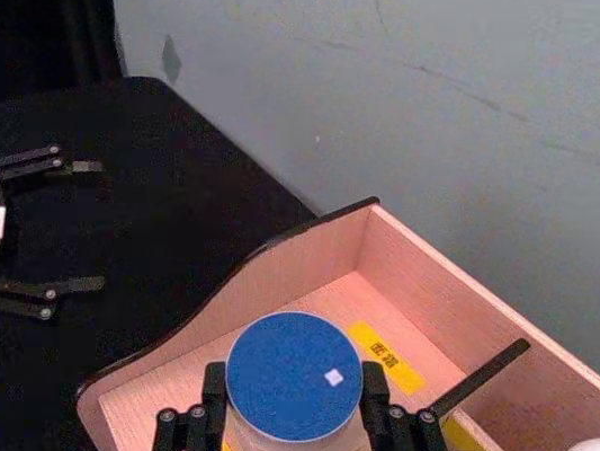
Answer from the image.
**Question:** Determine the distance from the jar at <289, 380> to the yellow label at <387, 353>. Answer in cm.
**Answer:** 11.2 centimeters.

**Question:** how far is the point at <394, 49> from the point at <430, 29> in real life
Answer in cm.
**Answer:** 3.3 centimeters.

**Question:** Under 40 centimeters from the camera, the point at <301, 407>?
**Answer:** Yep.

